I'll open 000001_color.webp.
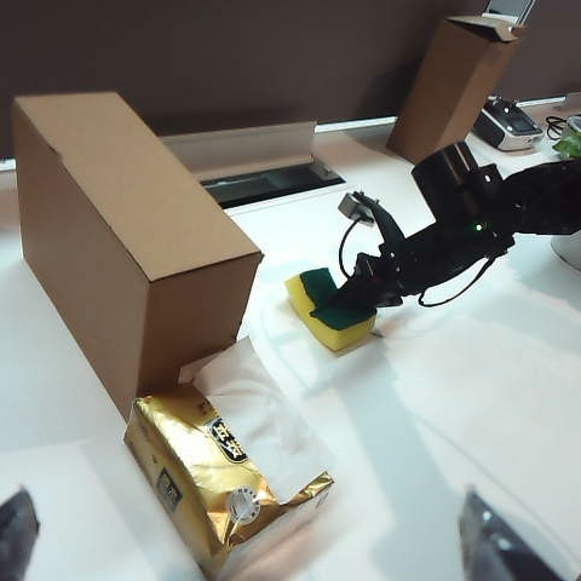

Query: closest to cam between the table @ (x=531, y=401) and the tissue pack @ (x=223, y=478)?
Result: tissue pack
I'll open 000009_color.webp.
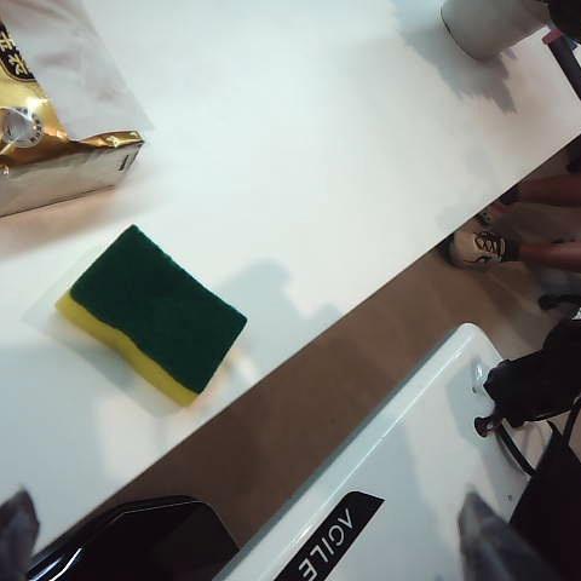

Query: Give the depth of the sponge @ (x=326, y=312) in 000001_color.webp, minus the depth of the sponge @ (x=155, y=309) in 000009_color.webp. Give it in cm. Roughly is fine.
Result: 25
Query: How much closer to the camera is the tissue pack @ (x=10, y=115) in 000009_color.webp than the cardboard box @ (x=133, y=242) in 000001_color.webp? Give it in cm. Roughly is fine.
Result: 6
